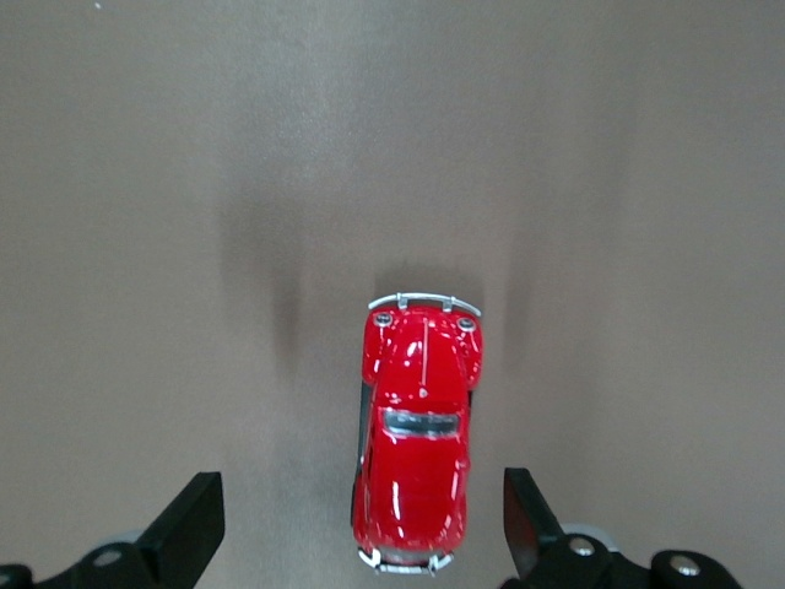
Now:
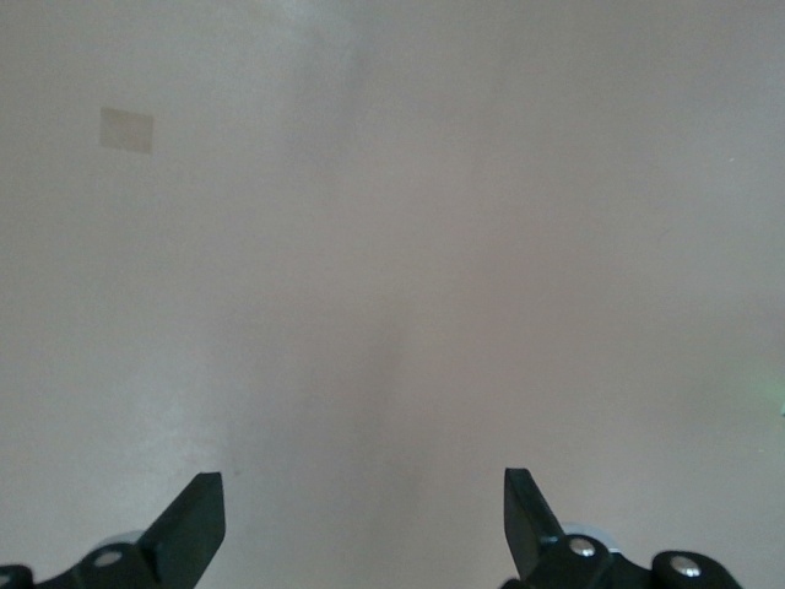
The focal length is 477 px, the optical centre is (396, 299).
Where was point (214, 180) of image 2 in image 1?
[58, 457]
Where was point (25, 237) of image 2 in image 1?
out of view
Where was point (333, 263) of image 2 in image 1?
[274, 539]
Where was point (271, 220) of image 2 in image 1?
[160, 495]
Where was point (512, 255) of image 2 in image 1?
[589, 465]
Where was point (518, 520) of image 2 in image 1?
on the gripper
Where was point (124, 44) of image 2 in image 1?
out of view
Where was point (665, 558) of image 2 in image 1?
on the gripper
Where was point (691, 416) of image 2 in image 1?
out of view
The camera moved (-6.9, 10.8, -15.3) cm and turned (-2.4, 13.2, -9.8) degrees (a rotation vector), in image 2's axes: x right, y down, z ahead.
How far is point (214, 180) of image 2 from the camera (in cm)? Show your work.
Match in image 1: (58, 457)
Lens distortion: small
Corrected for the turn = (58, 457) rotated by (2.4, -13.2, 9.8) degrees = (-165, 386)
Parallax in x = -165 - 214 = -379 px
Pixels from centre = -165 - 396 = -561 px
Depth = (focal length · move right - pixels from centre · move ahead) / parallax = (477 · (-6.9) - (-561) · (-15.3)) / (-379) = (-3291.3 - 8583.3) / (-379) = -11874.6 / (-379) = 31.3 cm
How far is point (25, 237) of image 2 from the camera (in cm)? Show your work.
Match in image 1: out of view, so can't triangulate
Depth ≈ 29.3 cm
